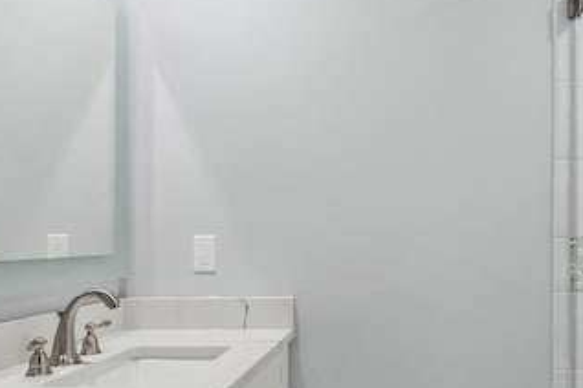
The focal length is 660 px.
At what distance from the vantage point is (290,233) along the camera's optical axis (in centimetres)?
218

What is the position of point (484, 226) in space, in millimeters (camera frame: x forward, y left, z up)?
(2087, -628, -103)

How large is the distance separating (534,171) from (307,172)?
0.74m

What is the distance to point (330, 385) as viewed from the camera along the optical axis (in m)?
2.13

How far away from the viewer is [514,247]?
2.06 meters

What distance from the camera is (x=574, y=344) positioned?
6.43 feet

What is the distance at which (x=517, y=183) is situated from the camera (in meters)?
2.08

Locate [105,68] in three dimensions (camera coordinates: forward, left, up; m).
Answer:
(2.14, 0.55, 0.37)

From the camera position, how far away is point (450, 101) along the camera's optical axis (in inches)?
83.9

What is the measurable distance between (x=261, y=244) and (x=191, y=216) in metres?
0.25

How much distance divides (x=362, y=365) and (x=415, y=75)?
0.96 m

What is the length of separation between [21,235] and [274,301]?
780 mm

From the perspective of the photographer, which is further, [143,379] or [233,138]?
[233,138]

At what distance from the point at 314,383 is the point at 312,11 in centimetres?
121

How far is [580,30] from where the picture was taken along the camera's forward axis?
77.1 inches

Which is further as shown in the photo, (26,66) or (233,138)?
(233,138)

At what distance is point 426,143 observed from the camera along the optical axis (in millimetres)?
2135

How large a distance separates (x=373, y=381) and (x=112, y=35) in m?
1.36

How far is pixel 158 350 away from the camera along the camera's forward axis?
75.2 inches

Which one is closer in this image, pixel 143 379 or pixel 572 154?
pixel 143 379

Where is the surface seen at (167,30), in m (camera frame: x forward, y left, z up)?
(2.29, 0.39, 0.53)
